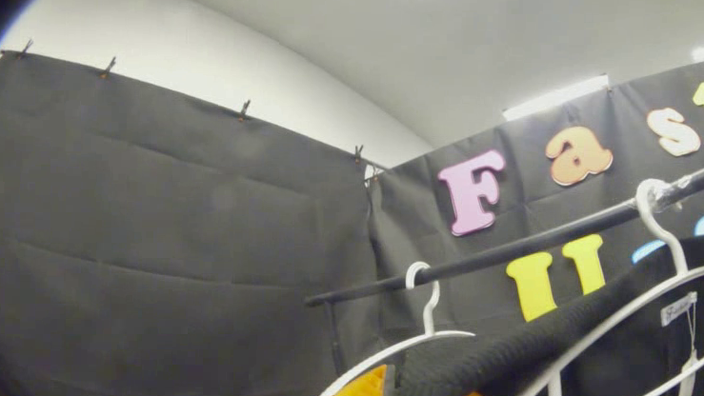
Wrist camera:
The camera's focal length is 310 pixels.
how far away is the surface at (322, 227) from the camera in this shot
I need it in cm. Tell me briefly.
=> Maybe 116.4 centimeters.
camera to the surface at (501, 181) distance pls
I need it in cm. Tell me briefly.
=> I'd say 106.5 centimeters.
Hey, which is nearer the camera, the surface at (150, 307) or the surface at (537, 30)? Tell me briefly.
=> The surface at (150, 307) is in front.
